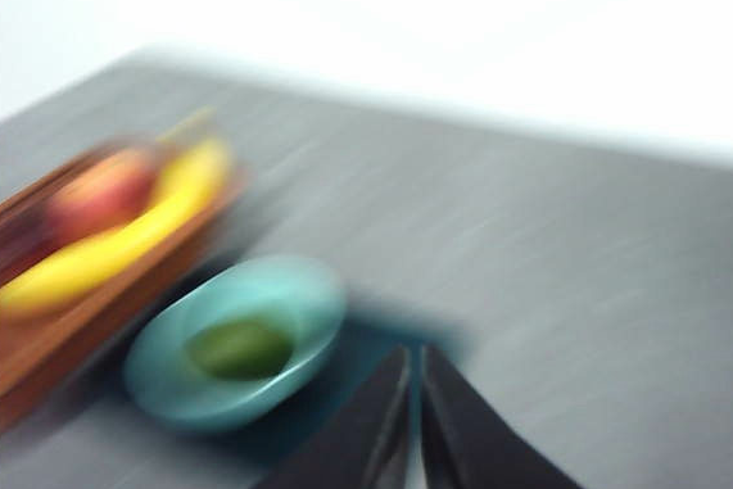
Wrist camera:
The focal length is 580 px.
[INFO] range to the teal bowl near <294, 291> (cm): 46.3
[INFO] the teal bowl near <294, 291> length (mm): 187
